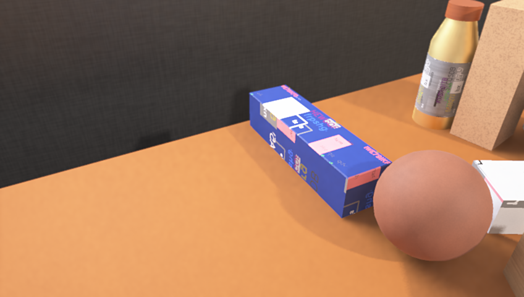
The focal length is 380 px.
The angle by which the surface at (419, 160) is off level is 23°.
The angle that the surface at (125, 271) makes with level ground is 0°.
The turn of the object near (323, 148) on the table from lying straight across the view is 62°.
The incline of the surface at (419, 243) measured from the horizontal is 86°.
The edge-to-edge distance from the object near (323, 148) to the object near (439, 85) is 12.1 cm.
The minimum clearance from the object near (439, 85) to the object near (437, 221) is 13.8 cm.
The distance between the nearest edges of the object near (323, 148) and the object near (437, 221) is 0.8 cm.
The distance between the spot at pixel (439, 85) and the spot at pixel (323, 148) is 16.3 cm.
